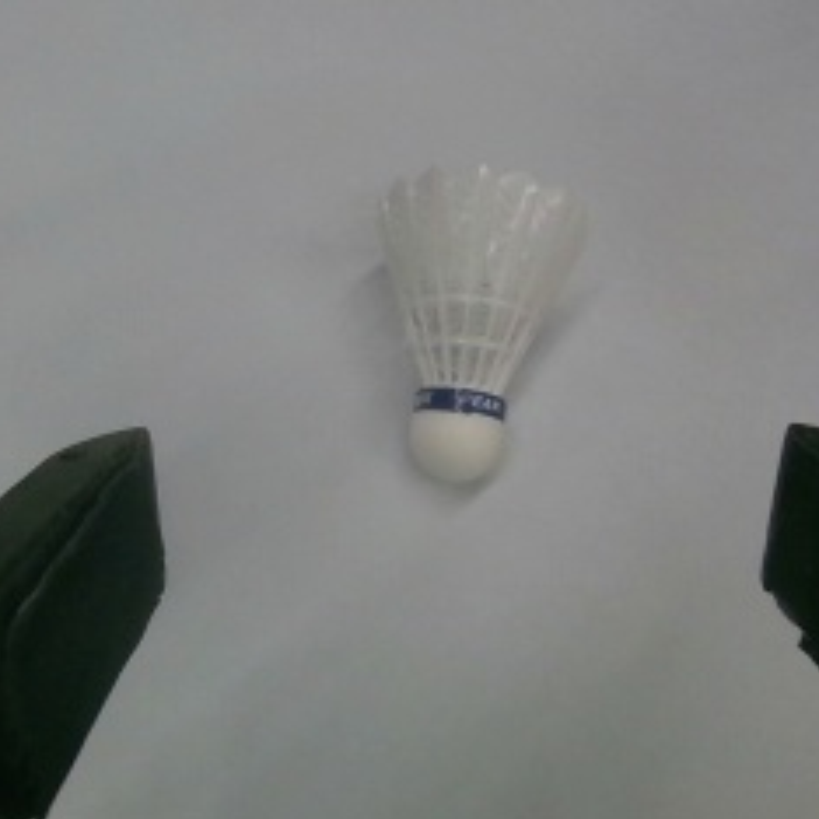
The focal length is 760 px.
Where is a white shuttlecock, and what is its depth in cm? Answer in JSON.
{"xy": [484, 232], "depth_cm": 19.9}
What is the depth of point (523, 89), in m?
0.303
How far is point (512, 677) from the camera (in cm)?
19.8
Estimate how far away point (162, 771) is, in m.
0.171
